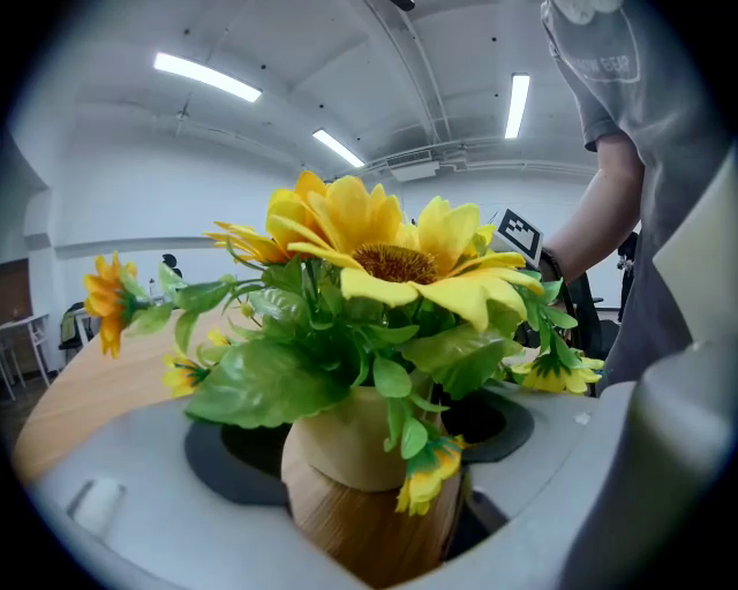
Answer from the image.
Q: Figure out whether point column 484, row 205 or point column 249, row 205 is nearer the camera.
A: Point column 249, row 205.
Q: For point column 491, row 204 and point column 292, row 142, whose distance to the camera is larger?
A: Point column 491, row 204.
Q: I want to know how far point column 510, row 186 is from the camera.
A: 2.66 m.
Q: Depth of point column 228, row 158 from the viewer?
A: 1.96 m.
